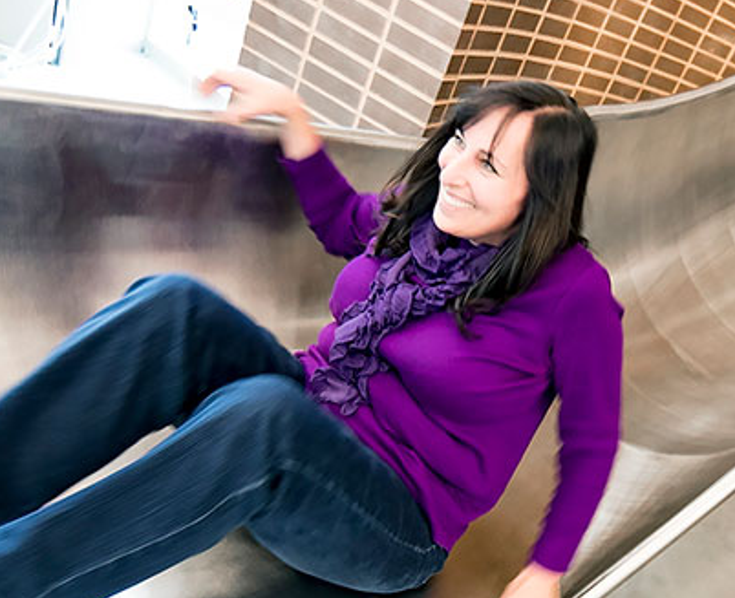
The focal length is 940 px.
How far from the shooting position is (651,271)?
264 cm

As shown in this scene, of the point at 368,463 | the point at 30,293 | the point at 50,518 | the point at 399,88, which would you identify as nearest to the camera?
the point at 50,518

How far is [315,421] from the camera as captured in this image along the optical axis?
111cm

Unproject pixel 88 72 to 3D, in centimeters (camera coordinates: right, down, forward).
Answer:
(-117, -94, 390)

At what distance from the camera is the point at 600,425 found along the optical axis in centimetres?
122

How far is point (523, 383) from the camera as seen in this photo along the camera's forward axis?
1263 mm

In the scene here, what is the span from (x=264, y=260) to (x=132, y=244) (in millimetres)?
290

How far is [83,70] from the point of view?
391 centimetres

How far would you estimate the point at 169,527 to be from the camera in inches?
40.1

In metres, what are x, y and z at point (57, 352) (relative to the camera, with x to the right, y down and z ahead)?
(-0.39, 0.07, 1.15)

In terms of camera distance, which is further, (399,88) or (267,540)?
(399,88)

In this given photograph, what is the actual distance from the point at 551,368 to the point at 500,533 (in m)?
0.47

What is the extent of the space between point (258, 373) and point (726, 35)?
2803mm

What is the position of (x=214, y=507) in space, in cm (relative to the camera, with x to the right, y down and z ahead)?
(-17, 24, 105)

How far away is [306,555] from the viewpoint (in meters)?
1.23

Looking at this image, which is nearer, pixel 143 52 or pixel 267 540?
pixel 267 540

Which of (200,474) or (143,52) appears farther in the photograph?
(143,52)

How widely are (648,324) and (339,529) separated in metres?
1.54

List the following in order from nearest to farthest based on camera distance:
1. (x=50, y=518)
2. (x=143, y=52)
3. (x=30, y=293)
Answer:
(x=50, y=518)
(x=30, y=293)
(x=143, y=52)

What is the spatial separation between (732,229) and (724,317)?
0.38m

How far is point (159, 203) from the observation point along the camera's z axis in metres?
1.70

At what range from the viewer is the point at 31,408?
44.4 inches

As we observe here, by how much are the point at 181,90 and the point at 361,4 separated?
1533mm
